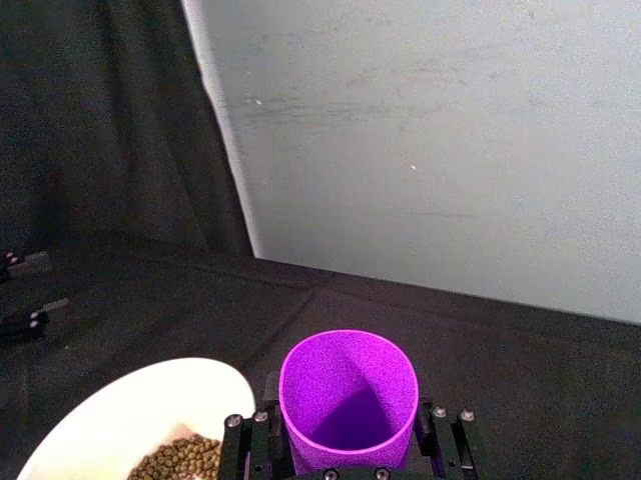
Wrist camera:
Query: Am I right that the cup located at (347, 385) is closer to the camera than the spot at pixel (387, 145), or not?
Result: Yes
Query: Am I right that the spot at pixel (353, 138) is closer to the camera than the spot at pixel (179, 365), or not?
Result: No
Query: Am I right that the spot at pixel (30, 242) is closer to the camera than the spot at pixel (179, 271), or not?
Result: No
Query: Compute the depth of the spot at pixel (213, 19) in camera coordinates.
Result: 77 cm
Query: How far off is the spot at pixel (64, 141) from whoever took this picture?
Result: 73 cm
